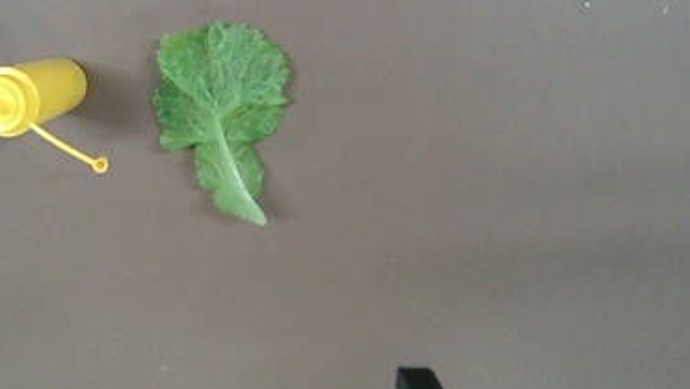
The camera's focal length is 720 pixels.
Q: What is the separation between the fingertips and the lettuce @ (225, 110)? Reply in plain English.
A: From the fingertips, the distance to the lettuce @ (225, 110) comes to 438 mm.
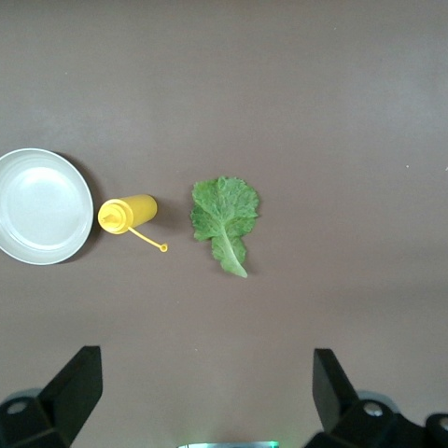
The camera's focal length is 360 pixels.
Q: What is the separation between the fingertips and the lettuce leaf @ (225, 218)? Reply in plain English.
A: From the fingertips, the distance to the lettuce leaf @ (225, 218) comes to 440 mm.
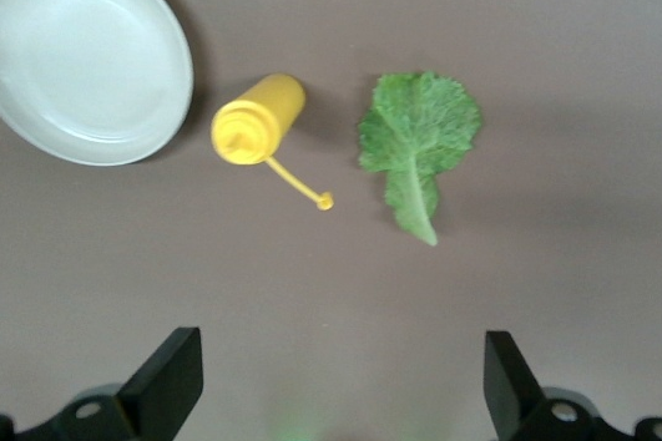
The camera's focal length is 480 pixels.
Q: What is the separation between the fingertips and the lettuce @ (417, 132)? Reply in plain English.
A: From the fingertips, the distance to the lettuce @ (417, 132) comes to 319 mm.
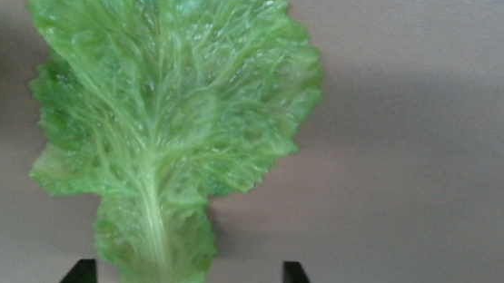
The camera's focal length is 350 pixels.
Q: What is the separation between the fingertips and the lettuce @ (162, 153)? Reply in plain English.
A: From the fingertips, the distance to the lettuce @ (162, 153) comes to 63 mm.
